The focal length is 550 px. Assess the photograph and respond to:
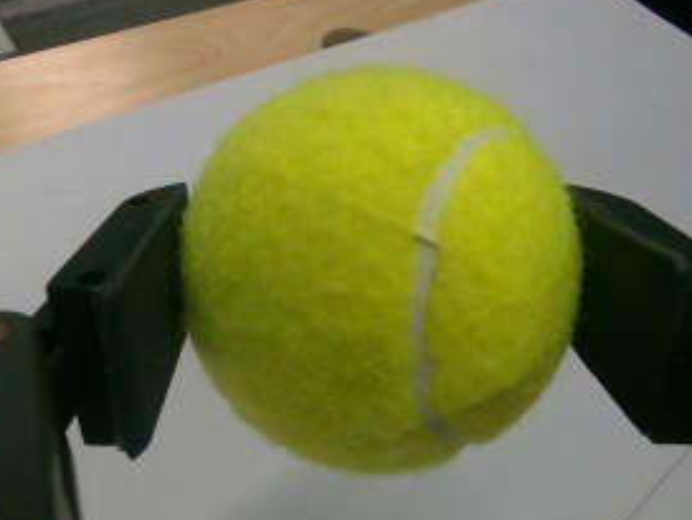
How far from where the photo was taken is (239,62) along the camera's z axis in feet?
1.22

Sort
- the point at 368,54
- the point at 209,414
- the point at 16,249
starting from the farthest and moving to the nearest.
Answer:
the point at 368,54 > the point at 16,249 > the point at 209,414

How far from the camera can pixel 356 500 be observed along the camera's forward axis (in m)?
0.19

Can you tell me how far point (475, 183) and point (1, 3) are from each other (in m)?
1.73

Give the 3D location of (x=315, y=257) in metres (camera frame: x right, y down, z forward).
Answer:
(-0.004, 0.000, 0.079)

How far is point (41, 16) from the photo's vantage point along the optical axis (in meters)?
1.40

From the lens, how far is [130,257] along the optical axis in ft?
0.27

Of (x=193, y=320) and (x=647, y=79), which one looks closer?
(x=193, y=320)

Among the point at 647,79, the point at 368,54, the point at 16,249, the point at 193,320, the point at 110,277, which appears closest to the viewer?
the point at 110,277

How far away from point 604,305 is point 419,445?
4.1cm

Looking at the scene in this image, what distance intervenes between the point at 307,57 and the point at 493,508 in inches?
10.98

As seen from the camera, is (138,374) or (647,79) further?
(647,79)

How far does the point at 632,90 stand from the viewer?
40.2 cm

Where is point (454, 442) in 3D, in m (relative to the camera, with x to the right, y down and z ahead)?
(0.018, 0.030, 0.089)

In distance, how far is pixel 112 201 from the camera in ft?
0.82

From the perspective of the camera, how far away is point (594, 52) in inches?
16.63

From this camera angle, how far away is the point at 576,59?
41.4 centimetres

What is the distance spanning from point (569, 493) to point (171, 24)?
14.61 inches

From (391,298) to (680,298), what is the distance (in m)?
0.04

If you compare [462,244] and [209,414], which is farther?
[209,414]

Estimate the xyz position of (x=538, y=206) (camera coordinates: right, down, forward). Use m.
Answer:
(0.029, -0.008, 0.085)

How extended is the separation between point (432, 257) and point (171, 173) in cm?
21.9

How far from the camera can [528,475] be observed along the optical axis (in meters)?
0.21
